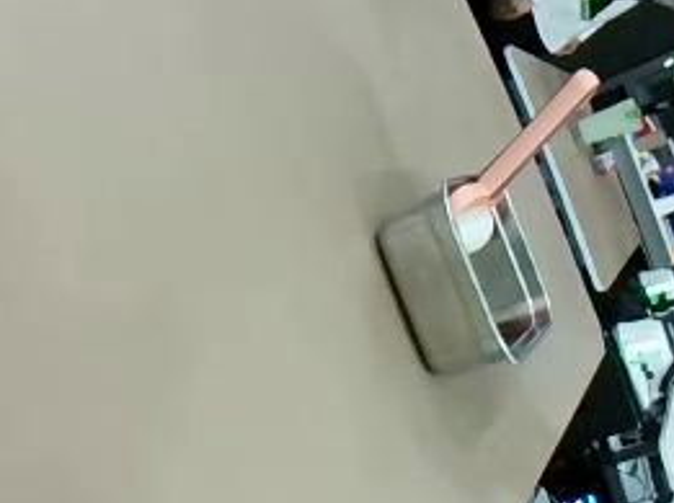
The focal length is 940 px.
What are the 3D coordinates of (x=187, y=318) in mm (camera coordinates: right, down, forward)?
(-62, 28, 387)

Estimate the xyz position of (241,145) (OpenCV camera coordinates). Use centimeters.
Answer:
(-5.0, -5.6, 49.1)

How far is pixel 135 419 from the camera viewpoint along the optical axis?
1.096 ft

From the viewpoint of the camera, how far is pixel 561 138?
2.253m

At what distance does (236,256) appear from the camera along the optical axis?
0.443 metres

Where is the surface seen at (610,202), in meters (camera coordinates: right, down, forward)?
(0.781, -0.143, 2.598)

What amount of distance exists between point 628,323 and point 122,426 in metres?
1.991

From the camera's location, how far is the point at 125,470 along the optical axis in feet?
1.044

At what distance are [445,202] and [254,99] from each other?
0.441ft

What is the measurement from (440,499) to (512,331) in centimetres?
18.9

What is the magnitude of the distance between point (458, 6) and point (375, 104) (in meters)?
0.493

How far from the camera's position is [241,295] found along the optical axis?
0.434 meters

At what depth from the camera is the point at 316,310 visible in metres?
0.496

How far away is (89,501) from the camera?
0.296 metres

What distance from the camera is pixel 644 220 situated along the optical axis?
10.836 feet

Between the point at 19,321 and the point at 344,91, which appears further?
the point at 344,91

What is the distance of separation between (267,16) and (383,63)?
0.199m

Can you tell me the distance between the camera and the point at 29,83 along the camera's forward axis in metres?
0.350

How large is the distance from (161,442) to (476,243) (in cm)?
38.0
